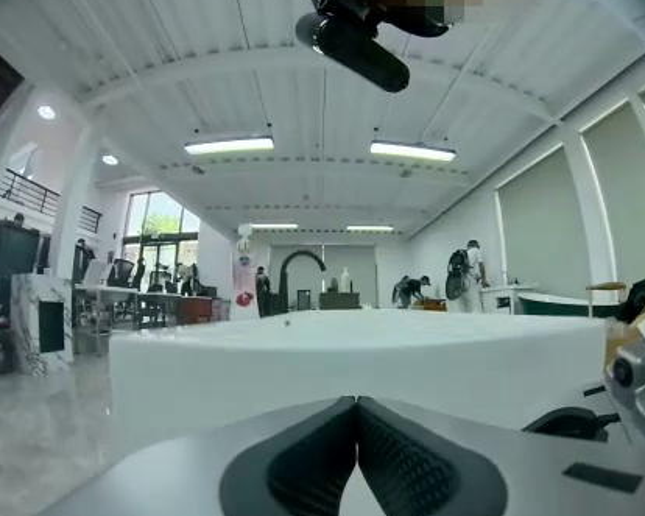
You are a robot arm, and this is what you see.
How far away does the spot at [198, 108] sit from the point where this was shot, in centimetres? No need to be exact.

Roughly 250 centimetres.

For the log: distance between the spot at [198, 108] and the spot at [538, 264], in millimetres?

Roughly 4841 millimetres.

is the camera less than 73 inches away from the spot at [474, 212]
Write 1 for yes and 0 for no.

0

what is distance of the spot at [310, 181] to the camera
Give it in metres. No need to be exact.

Roughly 4.27 metres.

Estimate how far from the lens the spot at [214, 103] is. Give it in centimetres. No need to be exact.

Roughly 246 centimetres.

